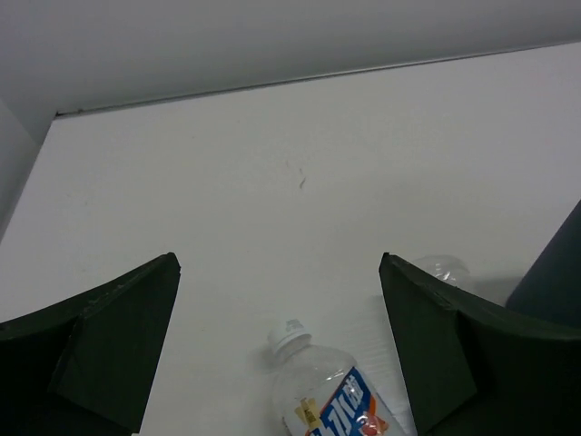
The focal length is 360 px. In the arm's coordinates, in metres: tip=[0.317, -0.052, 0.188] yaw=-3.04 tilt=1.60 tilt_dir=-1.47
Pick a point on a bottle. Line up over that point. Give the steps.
Bottle: pixel (323, 397)
Where the gripper would land: (294, 367)
Offset right in the picture: about 0.019 m
Offset up in the picture: about -0.022 m
Picture right, in the arm's axes = (cos(yaw), sin(yaw)) = (cos(-3.04), sin(-3.04)) = (-0.995, -0.101)
Picture up, in the arm's axes = (-sin(yaw), cos(yaw)) = (0.101, -0.995)
Move = offset right * picture right + offset up * picture up = 0.019 * (-0.995, -0.101) + (-0.022) * (0.101, -0.995) = (-0.021, 0.020) m
Goal = tip + move = (0.317, -0.052) + (-0.021, 0.020) = (0.296, -0.032) m
Length of the move = sqrt((-0.021)^2 + 0.020^2) = 0.029 m
Lined up before moving (within 0.02 m)? 0.029 >= 0.02, so no
